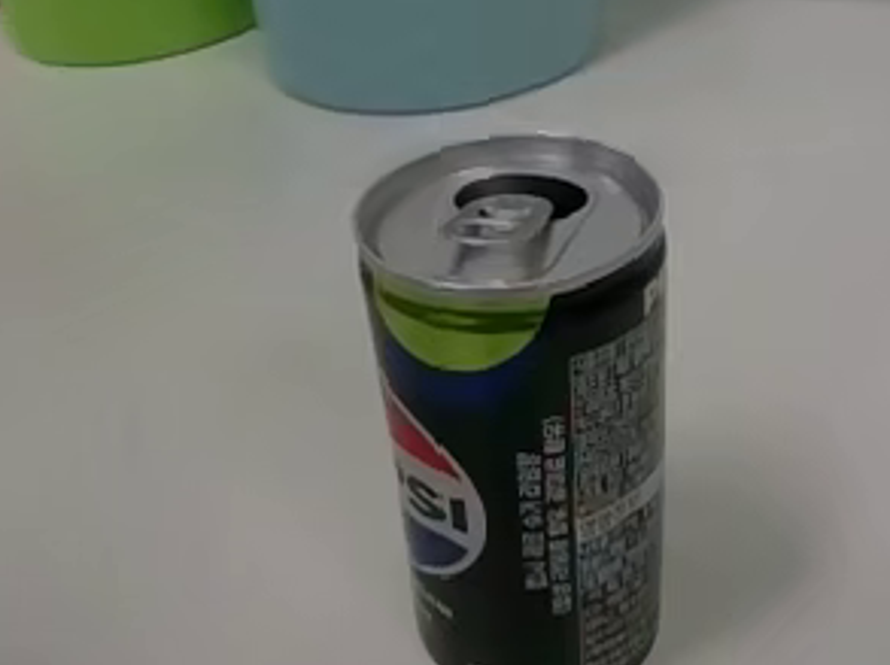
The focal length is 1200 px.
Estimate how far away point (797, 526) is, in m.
0.272
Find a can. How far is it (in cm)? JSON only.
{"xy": [520, 326], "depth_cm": 18.5}
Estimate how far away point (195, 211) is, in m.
0.431
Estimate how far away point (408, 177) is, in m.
0.217
